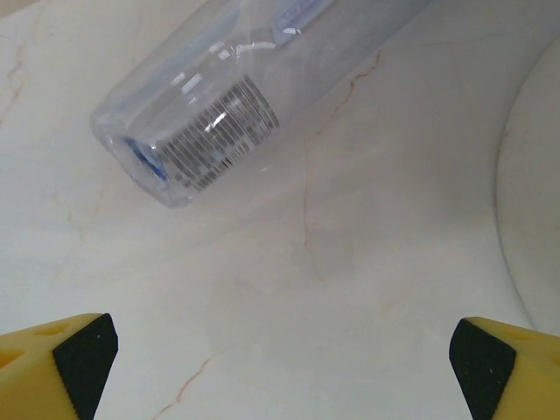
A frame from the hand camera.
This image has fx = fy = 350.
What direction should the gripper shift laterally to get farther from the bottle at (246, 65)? Right.
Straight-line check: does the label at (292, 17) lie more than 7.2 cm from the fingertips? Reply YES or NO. YES.
